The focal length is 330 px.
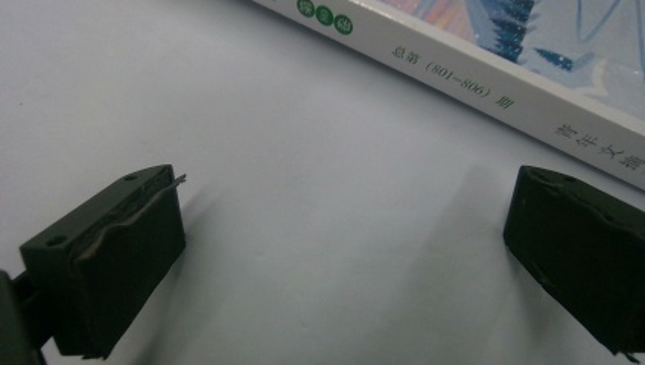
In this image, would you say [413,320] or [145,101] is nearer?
[413,320]

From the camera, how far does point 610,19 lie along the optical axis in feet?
0.400

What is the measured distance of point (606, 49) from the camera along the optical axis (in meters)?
0.117

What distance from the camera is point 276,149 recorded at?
106mm

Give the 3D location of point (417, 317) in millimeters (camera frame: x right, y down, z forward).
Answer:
(25, 36, 88)

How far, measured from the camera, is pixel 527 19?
0.119 meters

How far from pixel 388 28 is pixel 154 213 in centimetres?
8.2

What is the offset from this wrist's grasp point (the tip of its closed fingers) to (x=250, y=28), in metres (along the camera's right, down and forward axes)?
(-0.037, -0.061, 0.014)

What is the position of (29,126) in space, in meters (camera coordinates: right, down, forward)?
(-0.097, -0.018, 0.108)

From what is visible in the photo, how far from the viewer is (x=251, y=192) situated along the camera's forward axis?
0.329 feet

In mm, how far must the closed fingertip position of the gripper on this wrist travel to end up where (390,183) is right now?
15

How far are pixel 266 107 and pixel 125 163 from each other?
0.158ft

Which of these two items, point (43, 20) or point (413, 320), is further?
point (43, 20)

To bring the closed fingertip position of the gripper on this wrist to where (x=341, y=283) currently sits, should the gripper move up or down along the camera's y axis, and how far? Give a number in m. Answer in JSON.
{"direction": "down", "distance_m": 0.026}

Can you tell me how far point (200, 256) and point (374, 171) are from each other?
5.7cm

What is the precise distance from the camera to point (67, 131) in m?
0.108

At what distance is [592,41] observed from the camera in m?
0.118

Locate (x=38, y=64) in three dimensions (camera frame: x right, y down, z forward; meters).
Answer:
(-0.102, -0.042, 0.118)

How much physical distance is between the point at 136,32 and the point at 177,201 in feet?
0.272

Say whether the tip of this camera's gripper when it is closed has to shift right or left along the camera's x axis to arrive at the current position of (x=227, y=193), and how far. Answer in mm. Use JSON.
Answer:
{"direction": "left", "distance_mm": 38}

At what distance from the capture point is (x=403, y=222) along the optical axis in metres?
0.097

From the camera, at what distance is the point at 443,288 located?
9.0cm

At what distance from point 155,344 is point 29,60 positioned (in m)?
0.112

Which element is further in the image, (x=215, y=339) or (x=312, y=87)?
(x=312, y=87)

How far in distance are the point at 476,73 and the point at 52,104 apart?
0.454 feet
